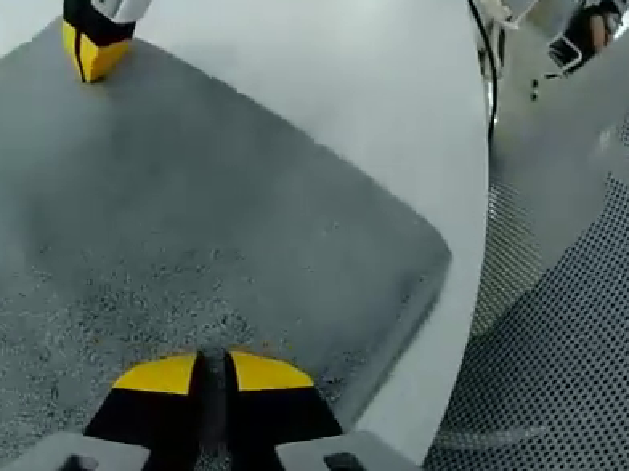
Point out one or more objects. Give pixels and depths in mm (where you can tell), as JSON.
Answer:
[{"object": "mesh chair", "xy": [591, 340]}, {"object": "black cable", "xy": [478, 21]}, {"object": "grey towel", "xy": [125, 245], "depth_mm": 132}, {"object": "white table", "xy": [366, 20], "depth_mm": 300}]

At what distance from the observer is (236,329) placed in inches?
5.05

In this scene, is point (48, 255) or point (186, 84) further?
point (186, 84)

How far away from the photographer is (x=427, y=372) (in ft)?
0.474

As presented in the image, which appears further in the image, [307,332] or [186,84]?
[186,84]

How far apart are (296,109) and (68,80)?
0.526 ft

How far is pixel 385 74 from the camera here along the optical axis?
249mm

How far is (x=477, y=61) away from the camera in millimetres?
323

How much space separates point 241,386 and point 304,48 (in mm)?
244

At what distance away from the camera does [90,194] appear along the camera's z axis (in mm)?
137

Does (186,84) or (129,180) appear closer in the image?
(129,180)

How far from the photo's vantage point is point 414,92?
247 millimetres

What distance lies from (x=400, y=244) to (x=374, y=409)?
3.07 inches

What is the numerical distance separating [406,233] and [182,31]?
0.228 meters

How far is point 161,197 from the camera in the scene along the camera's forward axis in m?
0.147

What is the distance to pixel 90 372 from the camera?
0.104 meters

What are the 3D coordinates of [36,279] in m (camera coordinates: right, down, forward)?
(-0.119, 0.023, 0.111)

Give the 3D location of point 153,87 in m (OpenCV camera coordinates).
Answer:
(-0.098, -0.094, 0.181)
